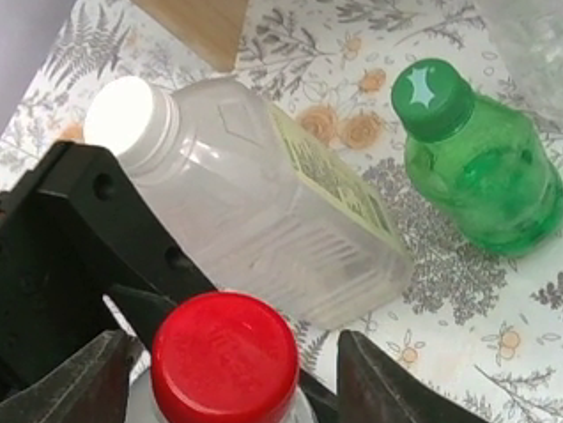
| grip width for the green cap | 3 cm. |
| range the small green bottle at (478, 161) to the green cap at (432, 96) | 5 cm. |
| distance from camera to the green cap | 29 cm. |
